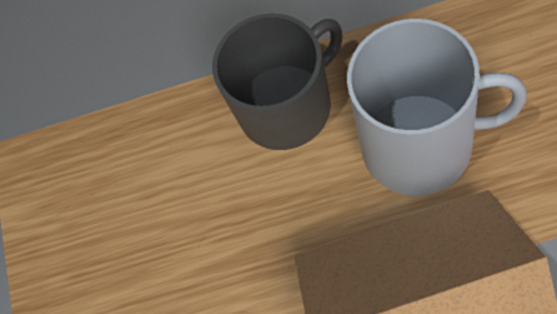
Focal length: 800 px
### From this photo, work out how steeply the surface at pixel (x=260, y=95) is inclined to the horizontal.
0°

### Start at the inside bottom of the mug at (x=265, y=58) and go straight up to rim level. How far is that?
7.2 cm

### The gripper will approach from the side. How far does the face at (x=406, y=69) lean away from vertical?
0°

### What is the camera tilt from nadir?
26°

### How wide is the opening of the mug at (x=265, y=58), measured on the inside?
7.8 cm

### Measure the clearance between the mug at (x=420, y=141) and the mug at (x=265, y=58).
3.1 cm

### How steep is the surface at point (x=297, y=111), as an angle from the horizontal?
89°

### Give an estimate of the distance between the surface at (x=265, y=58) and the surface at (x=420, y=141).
19.2 cm

